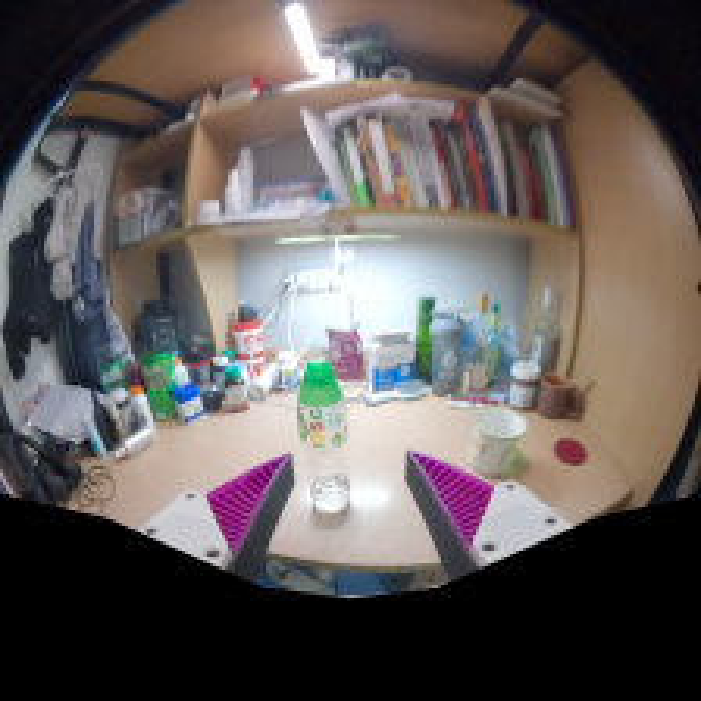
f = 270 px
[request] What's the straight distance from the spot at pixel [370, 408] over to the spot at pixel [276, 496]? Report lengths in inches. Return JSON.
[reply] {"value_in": 21.9}
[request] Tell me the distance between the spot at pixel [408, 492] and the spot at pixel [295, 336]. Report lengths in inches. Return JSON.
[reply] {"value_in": 28.0}
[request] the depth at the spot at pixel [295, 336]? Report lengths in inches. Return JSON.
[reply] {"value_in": 38.5}
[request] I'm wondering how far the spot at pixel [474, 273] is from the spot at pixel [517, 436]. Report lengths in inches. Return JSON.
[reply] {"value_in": 26.5}
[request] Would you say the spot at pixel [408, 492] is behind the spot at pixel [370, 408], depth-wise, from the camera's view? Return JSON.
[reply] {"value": false}
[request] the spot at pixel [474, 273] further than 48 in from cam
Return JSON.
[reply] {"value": false}
